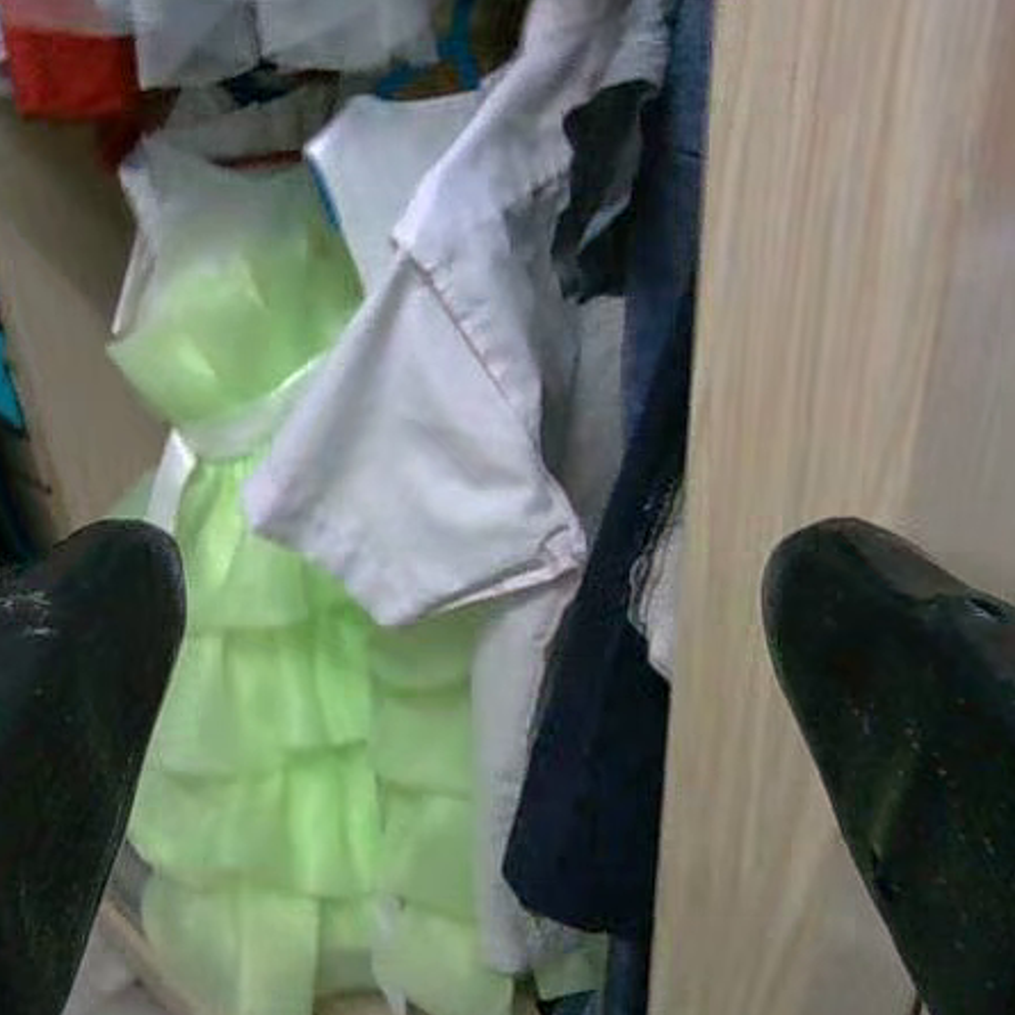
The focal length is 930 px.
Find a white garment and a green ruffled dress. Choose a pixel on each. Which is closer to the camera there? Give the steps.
White garment: pixel (409, 480), depth ≈ 44.2 cm
Green ruffled dress: pixel (304, 810), depth ≈ 64.4 cm
Comparison: 44.2 < 64.4
Answer: white garment
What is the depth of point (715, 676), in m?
0.22
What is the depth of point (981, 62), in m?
0.14
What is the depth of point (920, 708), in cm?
7.3
